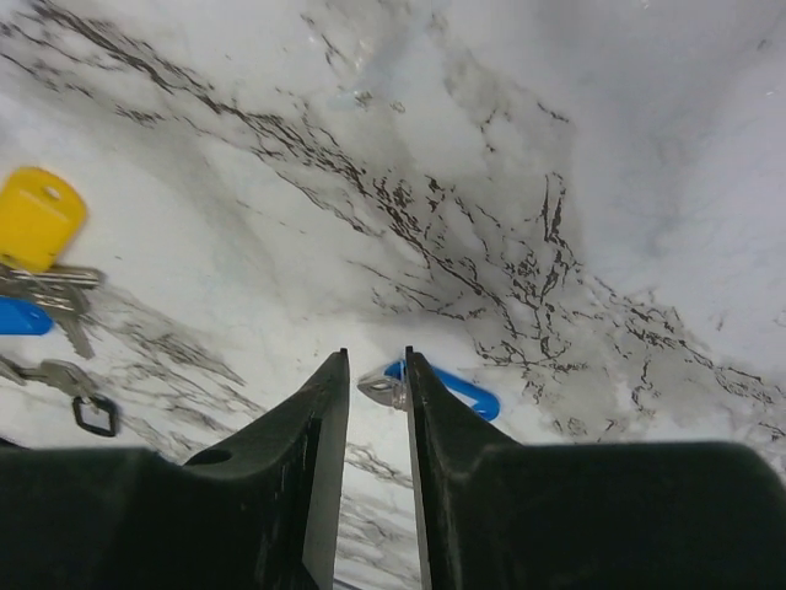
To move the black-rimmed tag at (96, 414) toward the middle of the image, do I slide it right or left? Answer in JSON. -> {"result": "right"}
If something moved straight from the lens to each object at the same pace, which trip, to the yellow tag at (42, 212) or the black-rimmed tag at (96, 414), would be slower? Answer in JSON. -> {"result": "the black-rimmed tag"}
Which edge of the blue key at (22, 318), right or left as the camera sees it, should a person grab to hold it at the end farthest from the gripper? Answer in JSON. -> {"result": "left"}
